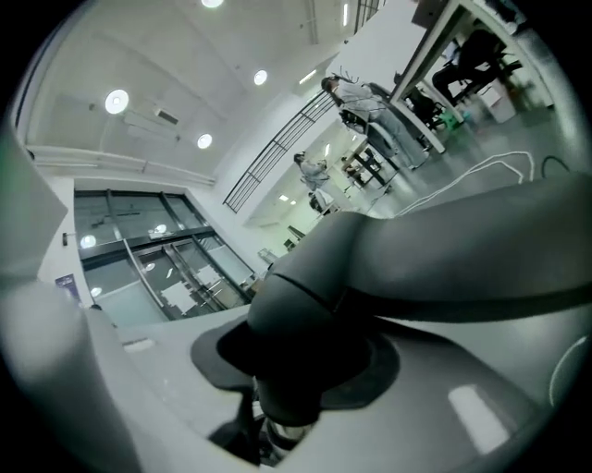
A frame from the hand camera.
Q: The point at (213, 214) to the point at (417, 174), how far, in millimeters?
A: Approx. 5025 mm
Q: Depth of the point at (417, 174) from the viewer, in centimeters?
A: Approx. 116.3 cm
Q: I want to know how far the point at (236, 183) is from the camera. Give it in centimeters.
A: Approx. 481.0 cm
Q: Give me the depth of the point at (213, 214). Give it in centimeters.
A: Approx. 415.0 cm
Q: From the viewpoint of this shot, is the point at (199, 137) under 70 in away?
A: No
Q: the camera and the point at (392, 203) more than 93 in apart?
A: No
